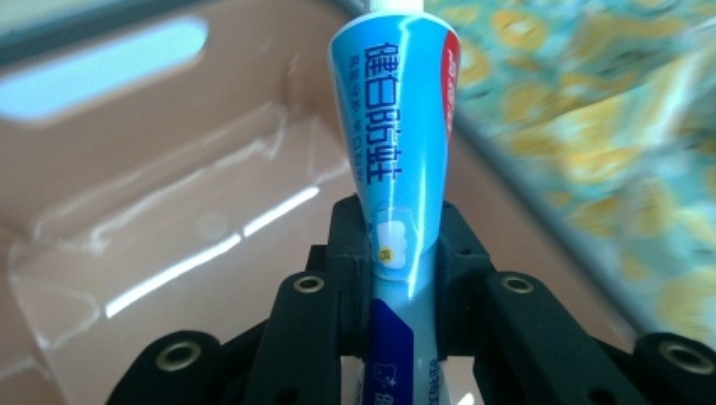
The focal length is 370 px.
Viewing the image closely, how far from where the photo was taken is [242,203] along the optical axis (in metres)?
0.20

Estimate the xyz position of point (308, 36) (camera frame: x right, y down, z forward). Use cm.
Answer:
(-2.5, -8.3, 18.1)

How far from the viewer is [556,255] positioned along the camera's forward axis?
0.14 meters

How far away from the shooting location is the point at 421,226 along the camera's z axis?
3.31 inches

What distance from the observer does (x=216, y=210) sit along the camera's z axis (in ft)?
0.66

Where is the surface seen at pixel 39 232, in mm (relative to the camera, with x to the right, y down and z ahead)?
(-160, 15, 182)

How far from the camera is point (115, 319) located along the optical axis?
175 millimetres

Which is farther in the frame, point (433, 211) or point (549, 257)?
point (549, 257)

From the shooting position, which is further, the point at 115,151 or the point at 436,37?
the point at 115,151

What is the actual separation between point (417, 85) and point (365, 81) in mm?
13

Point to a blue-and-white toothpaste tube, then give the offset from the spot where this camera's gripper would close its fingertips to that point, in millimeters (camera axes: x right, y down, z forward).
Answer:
(402, 159), offset (1, -18, -28)

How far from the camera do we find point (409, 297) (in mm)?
81

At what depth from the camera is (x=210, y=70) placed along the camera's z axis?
0.18 metres

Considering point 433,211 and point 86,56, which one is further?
point 86,56

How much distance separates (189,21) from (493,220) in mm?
155

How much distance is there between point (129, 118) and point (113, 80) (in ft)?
0.07

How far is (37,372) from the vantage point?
0.532 ft

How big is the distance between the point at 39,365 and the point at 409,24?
208 millimetres
